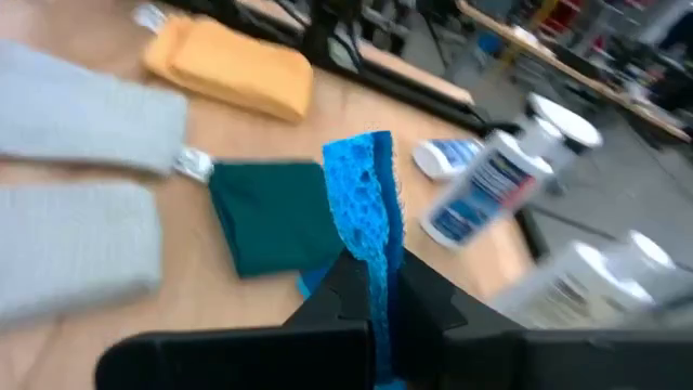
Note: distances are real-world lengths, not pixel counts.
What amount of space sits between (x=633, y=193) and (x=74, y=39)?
4.342 m

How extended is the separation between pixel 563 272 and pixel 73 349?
35.3 centimetres

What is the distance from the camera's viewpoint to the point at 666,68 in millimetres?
3524

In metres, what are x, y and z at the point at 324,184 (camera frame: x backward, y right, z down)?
(-0.379, -0.025, -0.015)

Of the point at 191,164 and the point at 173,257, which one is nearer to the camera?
the point at 173,257

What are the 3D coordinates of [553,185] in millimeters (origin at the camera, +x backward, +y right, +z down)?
(-2803, 1657, -100)

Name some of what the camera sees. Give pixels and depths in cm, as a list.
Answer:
- sponge [373, 265]: 8.6 cm

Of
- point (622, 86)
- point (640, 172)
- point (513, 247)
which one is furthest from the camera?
point (640, 172)

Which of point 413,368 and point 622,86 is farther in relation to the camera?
point 622,86

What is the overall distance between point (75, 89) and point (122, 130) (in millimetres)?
63

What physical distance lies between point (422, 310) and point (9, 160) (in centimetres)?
35.7

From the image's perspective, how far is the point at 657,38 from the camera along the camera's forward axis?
13.431ft

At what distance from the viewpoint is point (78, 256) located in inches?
9.25

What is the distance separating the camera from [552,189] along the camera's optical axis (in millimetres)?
2758

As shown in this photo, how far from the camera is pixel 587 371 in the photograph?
0.037m

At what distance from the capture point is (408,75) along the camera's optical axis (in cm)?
70.6

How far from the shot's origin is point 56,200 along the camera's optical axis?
0.825 ft

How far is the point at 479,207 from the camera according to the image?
1.275ft
